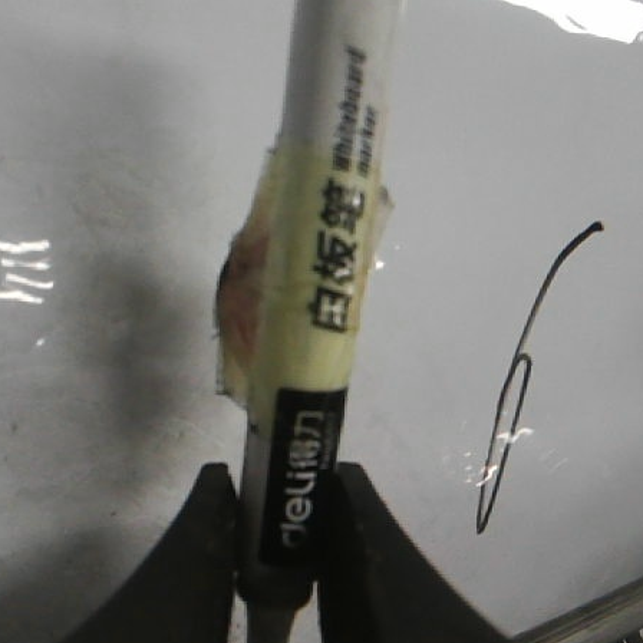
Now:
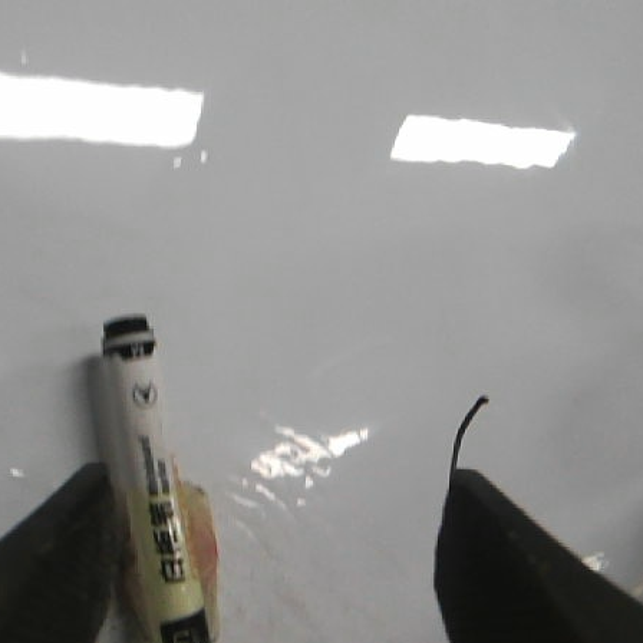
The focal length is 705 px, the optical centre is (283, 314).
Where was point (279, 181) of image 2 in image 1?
out of view
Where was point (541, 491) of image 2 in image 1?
[620, 354]
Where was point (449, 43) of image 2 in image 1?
out of view
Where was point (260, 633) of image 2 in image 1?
hidden
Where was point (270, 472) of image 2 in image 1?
hidden
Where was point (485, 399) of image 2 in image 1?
[600, 227]
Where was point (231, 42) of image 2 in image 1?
out of view
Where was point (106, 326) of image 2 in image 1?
out of view
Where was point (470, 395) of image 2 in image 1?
[584, 213]
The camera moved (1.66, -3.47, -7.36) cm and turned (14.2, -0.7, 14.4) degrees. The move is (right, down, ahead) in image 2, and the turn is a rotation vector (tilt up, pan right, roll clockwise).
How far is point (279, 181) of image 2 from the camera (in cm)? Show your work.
Same point in image 1: out of view, so can't triangulate
Estimated depth ≈ 27.3 cm
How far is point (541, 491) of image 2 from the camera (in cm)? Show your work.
Same point in image 1: (620, 354)
Lens distortion: small
Corrected for the turn = (620, 354) rotated by (-14.2, 0.7, -14.4) degrees = (663, 443)
Disparity in x = 663 − 541 = 122 px
Pixels from centre = 663 − 283 = 380 px
Depth = (focal length × move right − pixels from centre × move ahead) ÷ disparity = (705 × 1.66 − 380 × (-7.36)) ÷ 122 = (1170.3 − (-2796.8)) ÷ 122 = 3967.1 ÷ 122 = 32.5 cm
